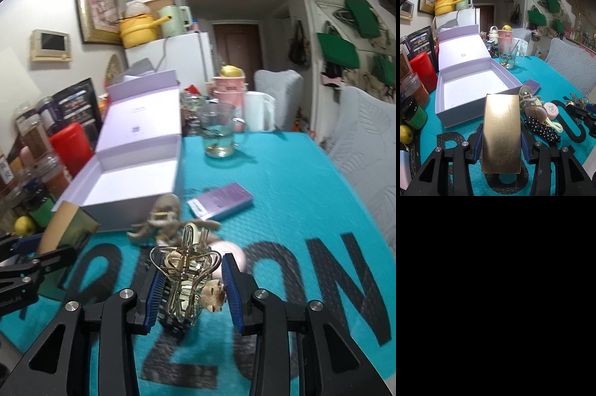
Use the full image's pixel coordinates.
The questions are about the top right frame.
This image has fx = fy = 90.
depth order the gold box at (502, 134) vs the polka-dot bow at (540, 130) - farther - the polka-dot bow
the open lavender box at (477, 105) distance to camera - 20 centimetres
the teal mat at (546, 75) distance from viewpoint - 38 centimetres
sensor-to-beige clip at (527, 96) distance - 21 centimetres
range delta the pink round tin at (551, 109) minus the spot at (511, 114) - 11 centimetres
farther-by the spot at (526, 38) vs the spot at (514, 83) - 30 centimetres
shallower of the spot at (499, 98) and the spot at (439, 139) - the spot at (499, 98)
